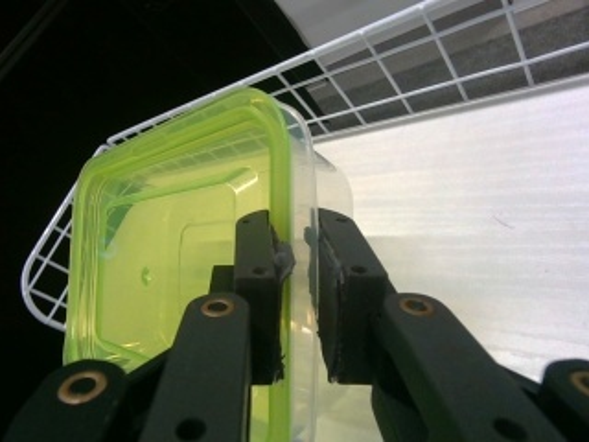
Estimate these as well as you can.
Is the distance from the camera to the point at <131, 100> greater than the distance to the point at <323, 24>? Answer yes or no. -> no
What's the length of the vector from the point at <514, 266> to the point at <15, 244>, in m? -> 1.154
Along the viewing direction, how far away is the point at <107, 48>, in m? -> 1.147
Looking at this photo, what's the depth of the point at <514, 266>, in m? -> 0.135
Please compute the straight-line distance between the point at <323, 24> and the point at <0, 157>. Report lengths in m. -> 1.379
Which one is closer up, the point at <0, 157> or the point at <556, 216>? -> point at <556, 216>
